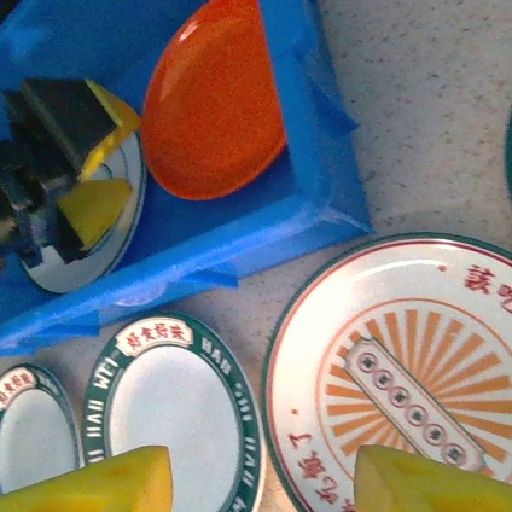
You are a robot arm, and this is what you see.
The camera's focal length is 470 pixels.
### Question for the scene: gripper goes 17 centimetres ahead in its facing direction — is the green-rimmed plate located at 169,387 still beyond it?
Yes

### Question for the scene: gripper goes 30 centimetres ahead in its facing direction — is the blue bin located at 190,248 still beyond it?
No

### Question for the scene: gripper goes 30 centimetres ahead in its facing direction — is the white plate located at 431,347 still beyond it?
No

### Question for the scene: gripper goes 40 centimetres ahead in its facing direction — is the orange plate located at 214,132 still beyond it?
No

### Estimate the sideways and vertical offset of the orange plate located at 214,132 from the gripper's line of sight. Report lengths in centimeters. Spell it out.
Left by three centimetres, up by three centimetres

